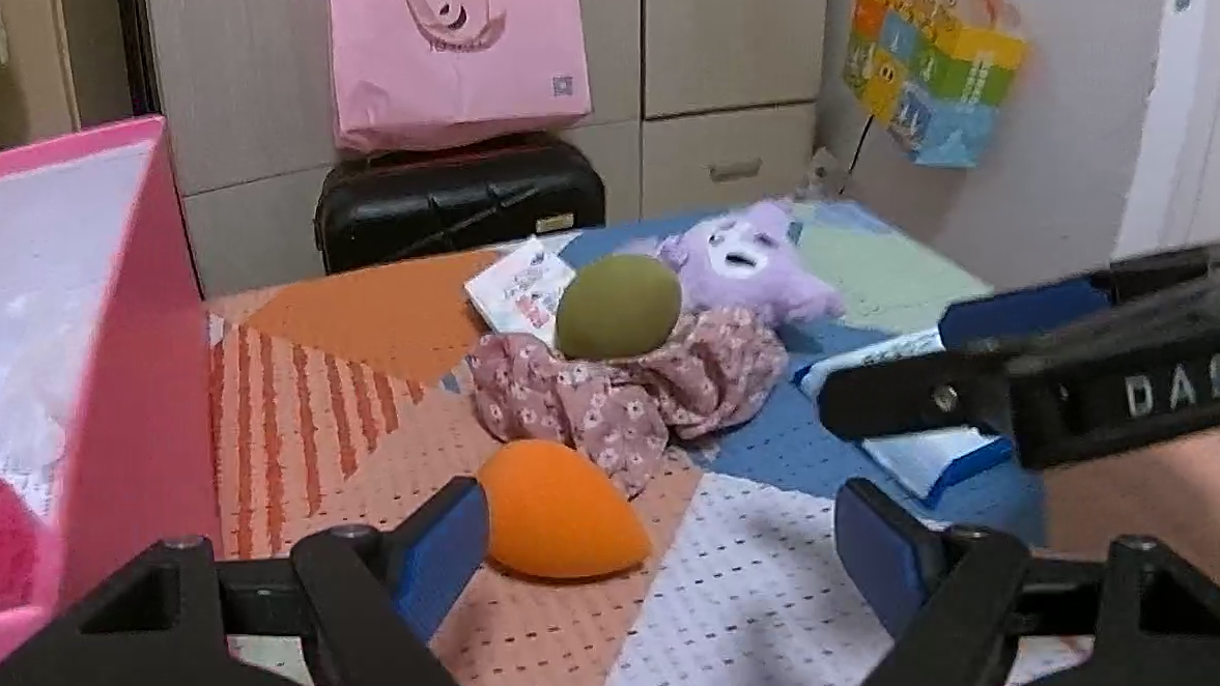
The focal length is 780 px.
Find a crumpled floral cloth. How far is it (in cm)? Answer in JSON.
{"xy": [626, 388], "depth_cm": 26.1}
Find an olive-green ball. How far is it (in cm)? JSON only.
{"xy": [618, 305], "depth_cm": 26.7}
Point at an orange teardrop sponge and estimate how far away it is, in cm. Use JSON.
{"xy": [566, 512], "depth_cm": 20.8}
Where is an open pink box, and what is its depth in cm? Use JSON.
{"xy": [139, 336], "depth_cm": 17.2}
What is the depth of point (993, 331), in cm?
22.4
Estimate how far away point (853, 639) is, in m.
0.20
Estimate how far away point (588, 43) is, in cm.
108.1
